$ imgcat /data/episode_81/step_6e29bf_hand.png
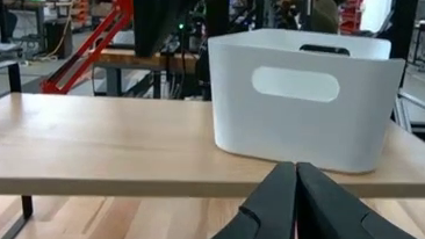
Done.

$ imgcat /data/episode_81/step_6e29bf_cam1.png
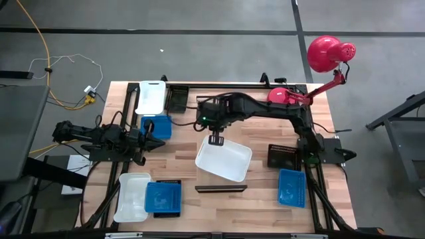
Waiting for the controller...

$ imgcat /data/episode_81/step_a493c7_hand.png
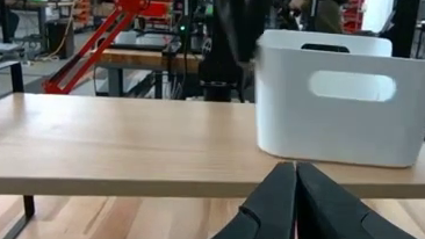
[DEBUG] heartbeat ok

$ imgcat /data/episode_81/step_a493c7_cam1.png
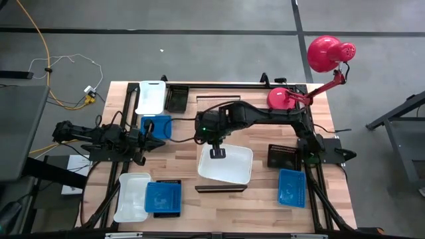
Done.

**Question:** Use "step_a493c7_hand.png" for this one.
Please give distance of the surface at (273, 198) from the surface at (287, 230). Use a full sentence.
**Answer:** The segment joining the surface at (273, 198) and the surface at (287, 230) has a length of 0.6 inches.

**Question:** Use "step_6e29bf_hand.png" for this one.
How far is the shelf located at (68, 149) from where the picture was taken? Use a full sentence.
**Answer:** In camera coordinates, the shelf located at (68, 149) has a depth of 11.8 inches.

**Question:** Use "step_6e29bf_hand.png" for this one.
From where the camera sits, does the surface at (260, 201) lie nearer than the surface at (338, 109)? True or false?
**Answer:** True.

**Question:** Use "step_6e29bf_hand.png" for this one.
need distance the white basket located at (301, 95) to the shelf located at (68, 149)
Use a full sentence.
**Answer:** The real-world distance between the white basket located at (301, 95) and the shelf located at (68, 149) is approximately 7.1 inches.

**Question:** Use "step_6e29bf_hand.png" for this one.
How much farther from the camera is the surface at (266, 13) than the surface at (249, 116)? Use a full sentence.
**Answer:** The difference in camera distance, the surface at (266, 13) minus the surface at (249, 116), is 15.0 inches.

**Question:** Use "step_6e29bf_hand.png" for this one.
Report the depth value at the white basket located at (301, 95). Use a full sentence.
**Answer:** The depth of the white basket located at (301, 95) is 9.7 inches.

